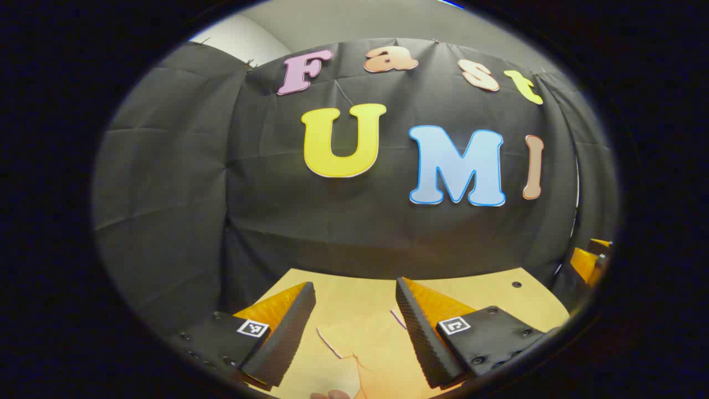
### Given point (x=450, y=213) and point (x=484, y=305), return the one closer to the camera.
point (x=484, y=305)

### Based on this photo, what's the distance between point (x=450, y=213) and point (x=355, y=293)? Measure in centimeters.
around 50.3 cm

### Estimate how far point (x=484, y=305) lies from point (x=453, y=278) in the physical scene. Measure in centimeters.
around 23.5 cm

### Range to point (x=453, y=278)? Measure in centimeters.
around 59.7 cm

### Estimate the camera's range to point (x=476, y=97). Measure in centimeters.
around 55.0 cm

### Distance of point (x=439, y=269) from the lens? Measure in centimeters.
around 64.7 cm

